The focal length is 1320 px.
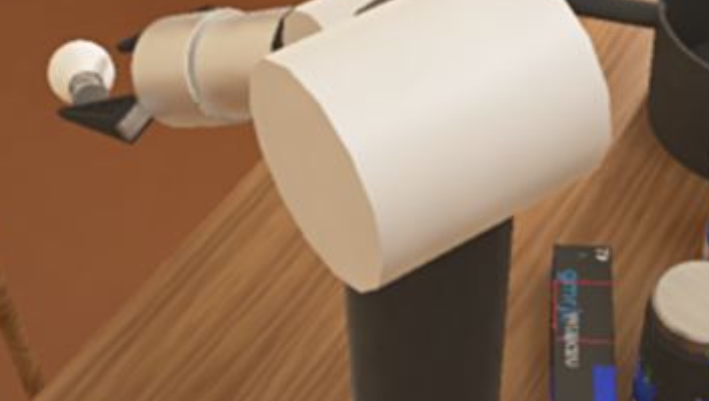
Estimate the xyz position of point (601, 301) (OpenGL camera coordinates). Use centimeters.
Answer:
(17.6, -7.2, -93.4)

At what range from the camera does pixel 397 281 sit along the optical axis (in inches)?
19.74

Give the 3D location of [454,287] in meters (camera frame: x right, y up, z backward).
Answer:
(0.038, -0.033, -0.502)

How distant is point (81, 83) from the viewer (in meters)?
0.933

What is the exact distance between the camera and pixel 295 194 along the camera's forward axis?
49.2cm

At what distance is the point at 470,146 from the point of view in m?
0.439

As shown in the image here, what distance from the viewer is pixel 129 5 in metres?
2.569

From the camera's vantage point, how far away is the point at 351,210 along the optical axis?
0.445 metres

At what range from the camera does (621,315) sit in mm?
974

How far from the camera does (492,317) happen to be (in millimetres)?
534

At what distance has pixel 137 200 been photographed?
7.269 ft
